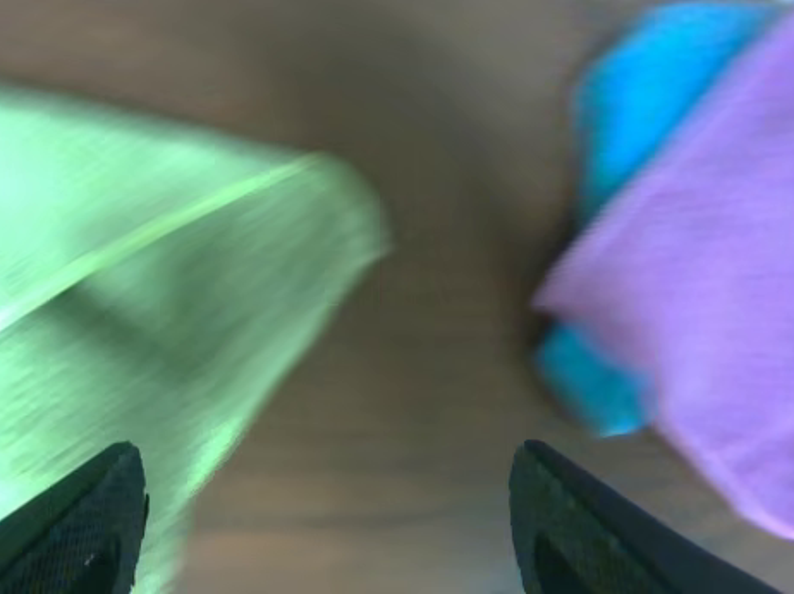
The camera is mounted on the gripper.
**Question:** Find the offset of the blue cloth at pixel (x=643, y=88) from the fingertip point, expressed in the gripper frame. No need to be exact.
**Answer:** right by 128 mm, up by 50 mm and forward by 161 mm

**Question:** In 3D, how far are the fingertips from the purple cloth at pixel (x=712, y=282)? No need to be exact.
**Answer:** ~181 mm

